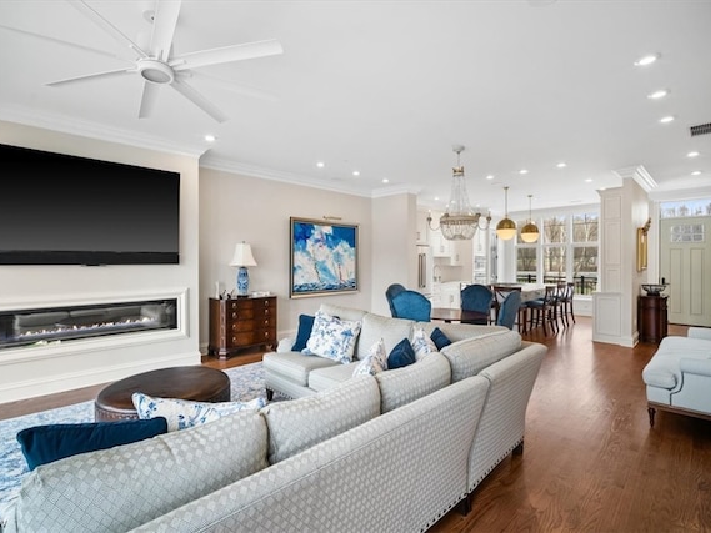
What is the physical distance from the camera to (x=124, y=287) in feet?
13.8

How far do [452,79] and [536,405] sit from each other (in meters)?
3.06

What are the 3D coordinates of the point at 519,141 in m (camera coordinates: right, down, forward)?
(1.97, -1.51, 4.59)

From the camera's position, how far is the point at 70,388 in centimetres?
381

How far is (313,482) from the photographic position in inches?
45.5

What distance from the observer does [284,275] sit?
6246 millimetres

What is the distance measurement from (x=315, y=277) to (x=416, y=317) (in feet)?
8.13

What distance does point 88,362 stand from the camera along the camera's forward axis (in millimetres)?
3957

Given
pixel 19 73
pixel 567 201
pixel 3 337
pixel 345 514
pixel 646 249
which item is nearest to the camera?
pixel 345 514

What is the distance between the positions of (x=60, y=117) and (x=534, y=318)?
29.3 feet

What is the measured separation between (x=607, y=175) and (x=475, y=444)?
617 cm

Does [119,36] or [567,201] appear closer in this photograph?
[119,36]

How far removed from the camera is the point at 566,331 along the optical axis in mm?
7476

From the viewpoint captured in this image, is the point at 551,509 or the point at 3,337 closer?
the point at 551,509

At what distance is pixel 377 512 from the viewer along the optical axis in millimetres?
1457

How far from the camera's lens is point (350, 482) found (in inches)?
50.9

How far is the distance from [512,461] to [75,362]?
430cm

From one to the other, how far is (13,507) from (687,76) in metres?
4.56

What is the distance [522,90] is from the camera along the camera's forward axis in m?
3.23

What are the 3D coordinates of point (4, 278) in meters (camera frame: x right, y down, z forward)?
(-3.40, 0.12, 3.47)

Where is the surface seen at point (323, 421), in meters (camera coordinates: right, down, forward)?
(-0.12, 0.58, 1.39)

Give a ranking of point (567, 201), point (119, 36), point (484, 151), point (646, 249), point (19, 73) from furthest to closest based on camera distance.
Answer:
point (567, 201), point (646, 249), point (484, 151), point (19, 73), point (119, 36)

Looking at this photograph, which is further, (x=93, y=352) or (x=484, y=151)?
(x=484, y=151)
